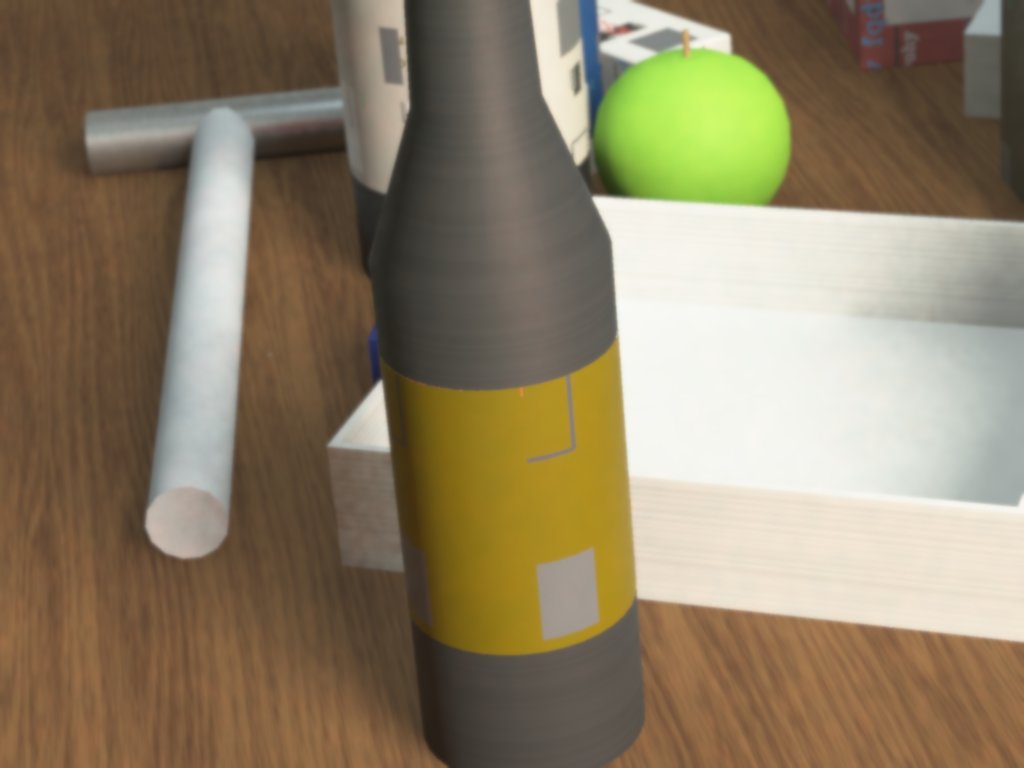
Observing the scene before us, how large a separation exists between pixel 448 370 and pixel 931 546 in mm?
164

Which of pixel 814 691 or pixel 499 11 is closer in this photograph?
pixel 499 11

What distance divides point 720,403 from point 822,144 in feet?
0.750

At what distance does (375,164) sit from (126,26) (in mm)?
356

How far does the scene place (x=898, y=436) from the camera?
2.706 feet

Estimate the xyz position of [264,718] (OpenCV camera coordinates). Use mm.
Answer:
(-68, 91, 718)

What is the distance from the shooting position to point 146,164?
1073 millimetres

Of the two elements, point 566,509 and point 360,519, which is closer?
point 566,509

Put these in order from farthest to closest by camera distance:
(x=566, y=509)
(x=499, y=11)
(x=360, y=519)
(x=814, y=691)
(x=360, y=519) > (x=814, y=691) > (x=566, y=509) > (x=499, y=11)

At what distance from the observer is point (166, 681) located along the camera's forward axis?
739 millimetres

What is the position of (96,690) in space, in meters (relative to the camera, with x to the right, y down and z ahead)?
(-0.116, 0.086, 0.738)

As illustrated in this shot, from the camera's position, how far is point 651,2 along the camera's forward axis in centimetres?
122.2

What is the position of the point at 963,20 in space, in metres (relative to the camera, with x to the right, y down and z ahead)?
(0.191, -0.154, 1.112)

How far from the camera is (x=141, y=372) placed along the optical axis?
917mm

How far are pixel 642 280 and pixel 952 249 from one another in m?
0.111

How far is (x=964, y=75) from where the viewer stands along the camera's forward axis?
1.058 m

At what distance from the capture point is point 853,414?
840 mm

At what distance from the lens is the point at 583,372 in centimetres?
63.6

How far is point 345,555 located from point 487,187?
20.1 centimetres

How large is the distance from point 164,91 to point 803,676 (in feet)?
1.808

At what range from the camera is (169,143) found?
106.8 cm

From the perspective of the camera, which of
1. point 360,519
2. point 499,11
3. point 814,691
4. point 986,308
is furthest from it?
point 986,308
